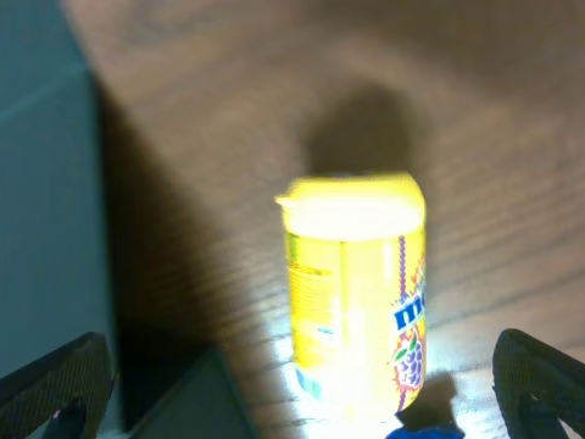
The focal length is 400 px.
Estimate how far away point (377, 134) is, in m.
0.186
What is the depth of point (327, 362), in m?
0.149
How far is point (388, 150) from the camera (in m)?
0.186
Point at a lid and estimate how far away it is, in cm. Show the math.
Pixel: (357, 207)
Edges: (283, 210), (424, 204)
Size in pixels = √((424 − 283)² + (210 − 204)²) = 141 px
Real size ≈ 5.4 cm
Depth = focal length × real size / size in pixels = 400 × 5.4 / 141 = 15.3 cm
